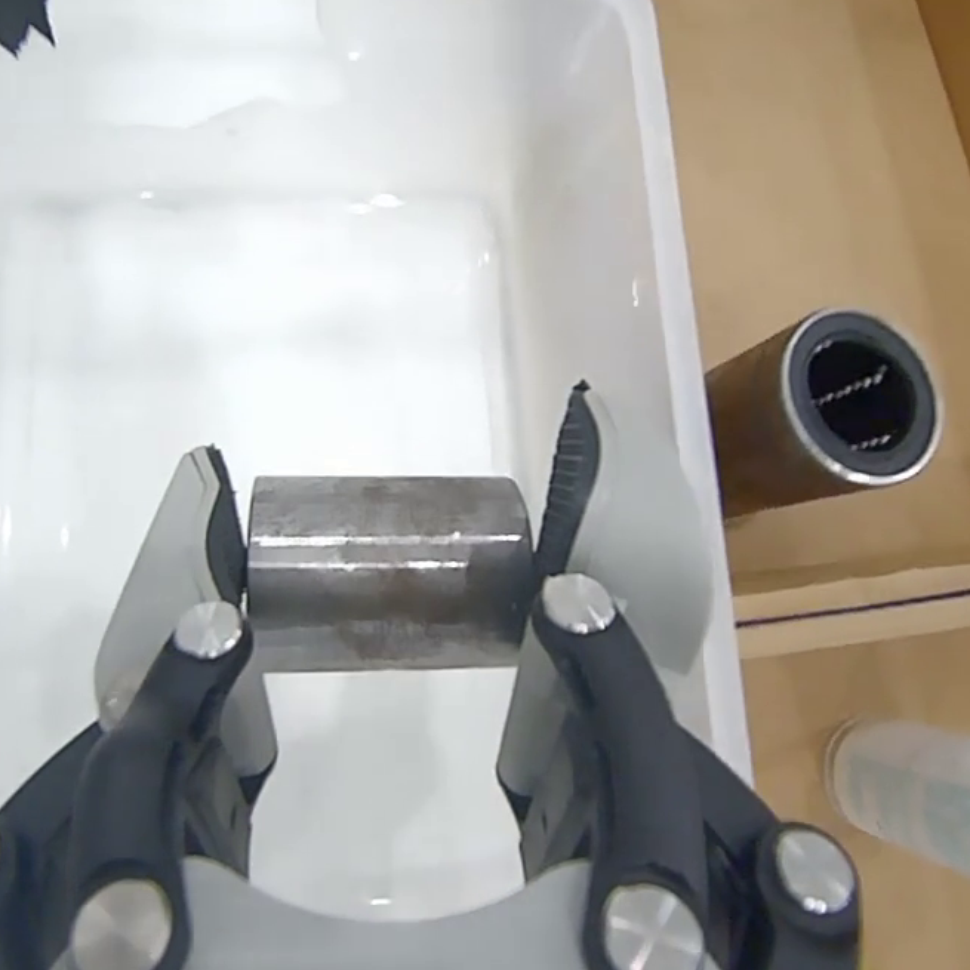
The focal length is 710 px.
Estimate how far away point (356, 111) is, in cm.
22.6
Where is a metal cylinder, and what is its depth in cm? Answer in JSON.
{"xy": [801, 431], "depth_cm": 18.1}
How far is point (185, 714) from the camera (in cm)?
7.8
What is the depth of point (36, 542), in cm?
22.0
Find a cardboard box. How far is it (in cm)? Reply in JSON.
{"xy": [952, 89], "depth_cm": 29.2}
